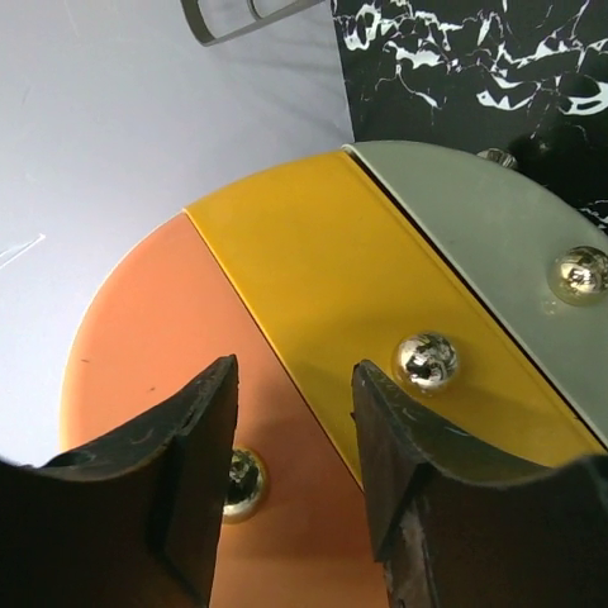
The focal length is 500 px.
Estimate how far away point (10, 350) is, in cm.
30.6
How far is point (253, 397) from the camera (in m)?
0.154
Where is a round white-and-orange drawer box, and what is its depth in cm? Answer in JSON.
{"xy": [136, 329], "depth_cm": 17.0}
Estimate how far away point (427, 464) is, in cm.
7.7
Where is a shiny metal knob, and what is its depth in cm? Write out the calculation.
Pixel: (240, 479)
Opposite edges: (242, 517), (252, 452)
Span in the image = sqrt((252 - 242)^2 + (517 - 452)^2) = 66 px
True span ≈ 1.8 cm
Depth = focal length * true span / span in the image = 500 * 1.8 / 66 = 13.6 cm
